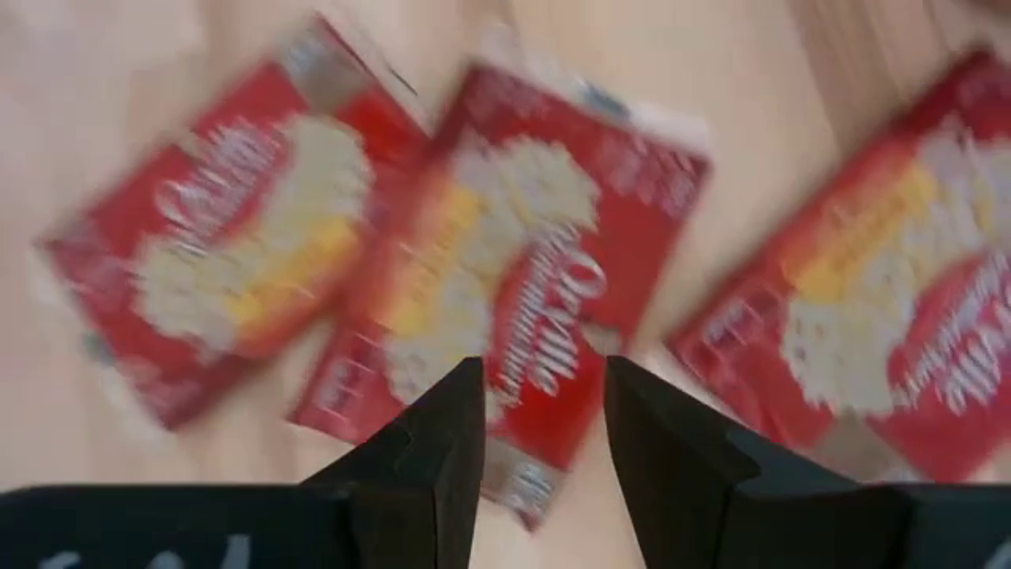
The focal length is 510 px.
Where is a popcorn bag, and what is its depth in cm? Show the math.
Location: (206, 255)
Endpoints: (106, 339), (397, 101)
Apparent size = √((397 − 106)² + (339 − 101)²) = 376 px
Physical size ≈ 15.7 cm
Depth = focal length × physical size / apparent size = 510 × 15.7 / 376 = 21.3 cm
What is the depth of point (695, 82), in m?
0.21
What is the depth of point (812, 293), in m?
0.18
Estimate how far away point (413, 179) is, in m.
0.20
